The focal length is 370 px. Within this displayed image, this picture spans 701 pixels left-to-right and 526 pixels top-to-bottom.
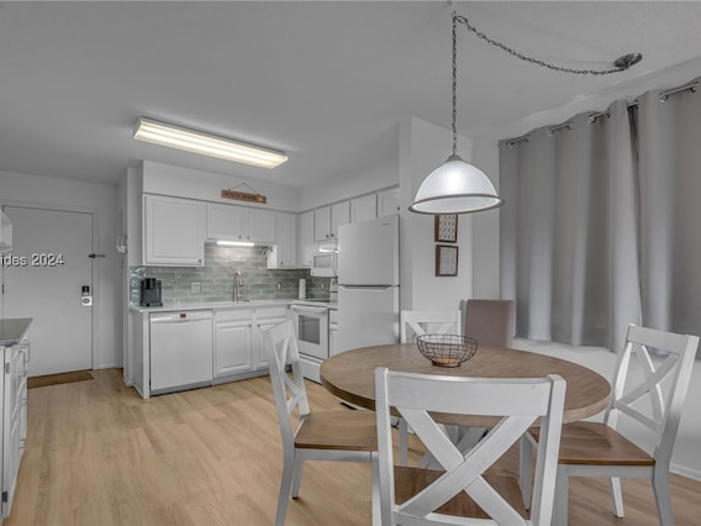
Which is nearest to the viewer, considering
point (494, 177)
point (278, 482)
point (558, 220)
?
point (278, 482)

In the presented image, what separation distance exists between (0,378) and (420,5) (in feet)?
8.64

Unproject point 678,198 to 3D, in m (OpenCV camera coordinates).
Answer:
(1.96, -0.39, 2.16)

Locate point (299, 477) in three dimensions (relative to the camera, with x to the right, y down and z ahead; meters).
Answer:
(-0.27, 1.13, 1.98)

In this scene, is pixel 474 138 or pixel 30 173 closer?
pixel 474 138

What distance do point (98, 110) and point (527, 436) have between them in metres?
3.43

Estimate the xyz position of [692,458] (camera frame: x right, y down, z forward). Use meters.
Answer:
(2.05, 1.17, 2.16)

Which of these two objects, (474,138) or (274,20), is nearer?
(274,20)

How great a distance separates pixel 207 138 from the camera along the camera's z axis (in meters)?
3.10

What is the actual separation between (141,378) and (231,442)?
1.68m

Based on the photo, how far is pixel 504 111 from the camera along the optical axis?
285 centimetres

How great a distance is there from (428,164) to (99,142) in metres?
2.96

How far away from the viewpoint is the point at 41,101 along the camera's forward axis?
105 inches

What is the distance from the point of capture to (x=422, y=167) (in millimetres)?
2991

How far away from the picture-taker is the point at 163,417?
3226 millimetres

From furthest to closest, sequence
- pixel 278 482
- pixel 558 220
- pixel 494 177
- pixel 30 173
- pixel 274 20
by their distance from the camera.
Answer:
pixel 30 173
pixel 494 177
pixel 558 220
pixel 278 482
pixel 274 20

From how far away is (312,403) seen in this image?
3.49 meters

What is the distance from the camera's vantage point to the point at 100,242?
4.97 metres

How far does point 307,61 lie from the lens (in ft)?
7.05

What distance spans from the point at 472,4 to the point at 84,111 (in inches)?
108

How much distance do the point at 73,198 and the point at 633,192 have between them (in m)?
5.88

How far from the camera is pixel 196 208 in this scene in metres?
4.27

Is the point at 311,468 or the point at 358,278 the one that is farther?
the point at 358,278
